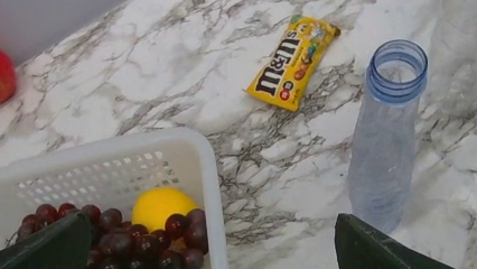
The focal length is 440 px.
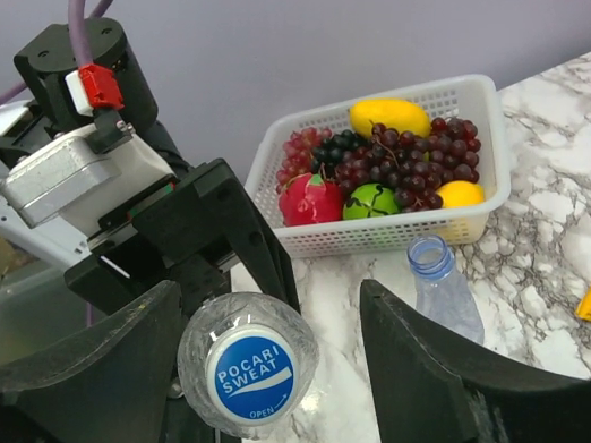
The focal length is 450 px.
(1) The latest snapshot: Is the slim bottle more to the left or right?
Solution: Right
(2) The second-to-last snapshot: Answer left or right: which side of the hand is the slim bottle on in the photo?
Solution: Right
